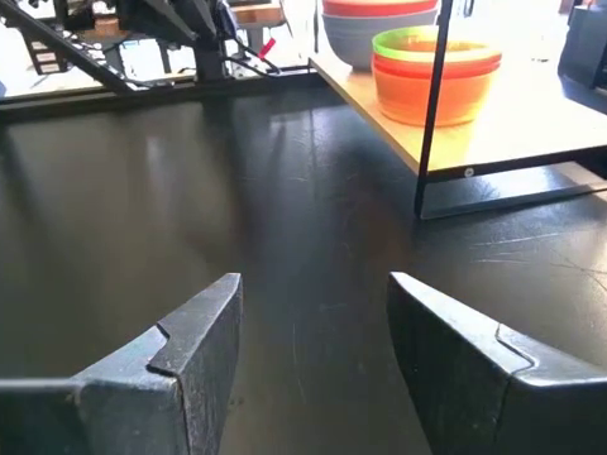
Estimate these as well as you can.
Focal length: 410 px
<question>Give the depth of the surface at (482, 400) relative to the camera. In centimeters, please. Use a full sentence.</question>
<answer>The camera sees the surface at (482, 400) at a depth of 6.6 cm.</answer>
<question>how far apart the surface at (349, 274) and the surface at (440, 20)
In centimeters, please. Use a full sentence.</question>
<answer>The Euclidean distance from the surface at (349, 274) to the surface at (440, 20) measures 17.1 cm.</answer>
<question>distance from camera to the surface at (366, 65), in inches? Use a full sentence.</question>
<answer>Relative to the camera, the surface at (366, 65) sits at a depth of 20.9 in.</answer>
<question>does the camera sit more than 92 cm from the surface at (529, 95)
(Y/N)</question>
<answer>N</answer>
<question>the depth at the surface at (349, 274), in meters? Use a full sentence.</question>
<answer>The distance from the camera to the surface at (349, 274) is 0.284 m.</answer>
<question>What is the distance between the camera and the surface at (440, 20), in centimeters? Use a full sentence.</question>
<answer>The surface at (440, 20) sits 25.5 cm from the camera.</answer>
